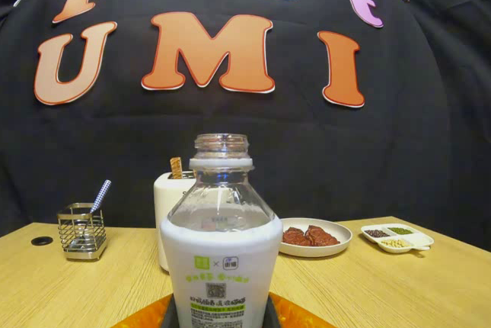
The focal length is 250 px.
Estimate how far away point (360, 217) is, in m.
0.671
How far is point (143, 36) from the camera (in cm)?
50.8
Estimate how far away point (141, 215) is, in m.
0.598
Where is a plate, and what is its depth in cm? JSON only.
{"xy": [314, 237], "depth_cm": 45.4}
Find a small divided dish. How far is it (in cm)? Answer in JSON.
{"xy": [398, 239], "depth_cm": 42.4}
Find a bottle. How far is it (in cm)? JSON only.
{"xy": [221, 276], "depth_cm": 9.9}
